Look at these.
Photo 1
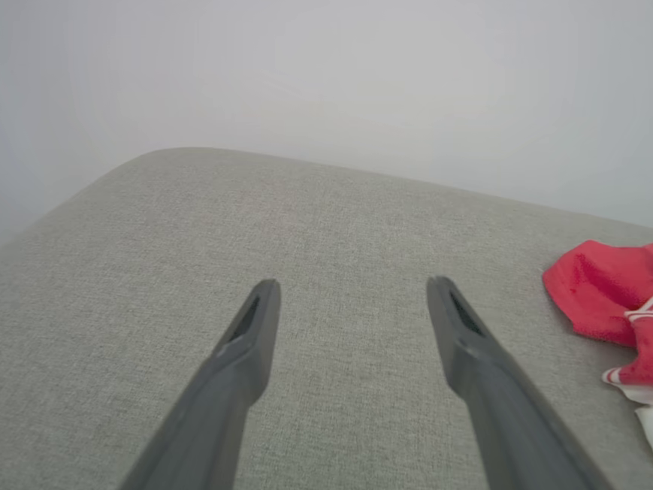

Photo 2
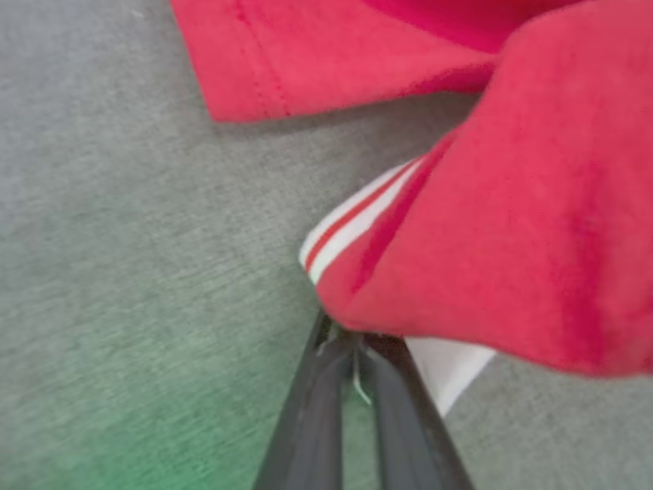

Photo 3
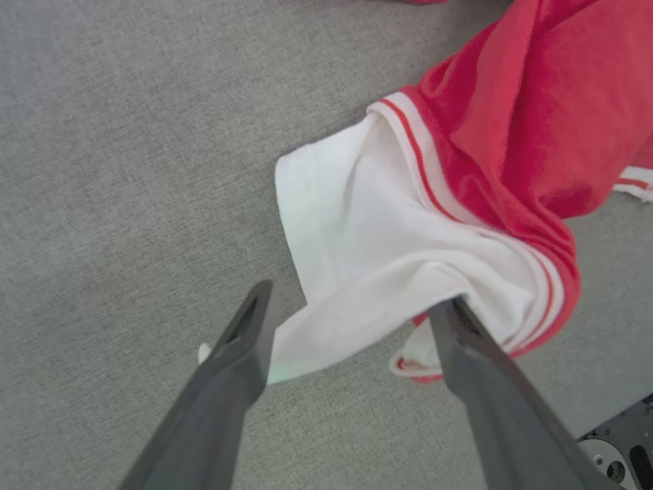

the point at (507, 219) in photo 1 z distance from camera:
14.3 inches
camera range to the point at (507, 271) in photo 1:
11.7 inches
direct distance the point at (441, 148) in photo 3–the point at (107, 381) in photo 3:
7.1 inches
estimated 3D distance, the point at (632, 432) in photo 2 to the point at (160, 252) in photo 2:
5.7 inches
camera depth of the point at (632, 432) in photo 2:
3.9 inches
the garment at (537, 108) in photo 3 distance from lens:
4.7 inches
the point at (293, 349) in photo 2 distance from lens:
3.9 inches
